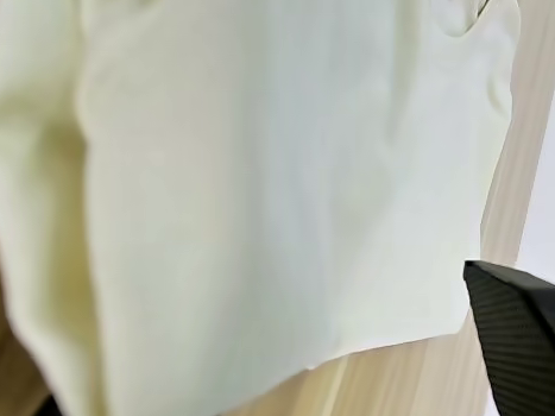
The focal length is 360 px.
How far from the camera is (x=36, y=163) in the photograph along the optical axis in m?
0.099

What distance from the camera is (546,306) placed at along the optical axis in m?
0.059

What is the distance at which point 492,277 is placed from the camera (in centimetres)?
7.6

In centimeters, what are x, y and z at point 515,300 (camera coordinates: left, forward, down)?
(-4.7, 6.5, 1.8)

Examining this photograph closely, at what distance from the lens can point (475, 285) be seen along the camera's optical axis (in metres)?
0.086

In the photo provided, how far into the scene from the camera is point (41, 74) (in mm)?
104

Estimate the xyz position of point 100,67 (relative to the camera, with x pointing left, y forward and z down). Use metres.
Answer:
(0.047, 0.107, -0.037)

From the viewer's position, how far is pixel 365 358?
20.8cm

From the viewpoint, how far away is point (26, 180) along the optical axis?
0.319 feet

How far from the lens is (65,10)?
0.109 m

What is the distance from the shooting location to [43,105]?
0.103 meters
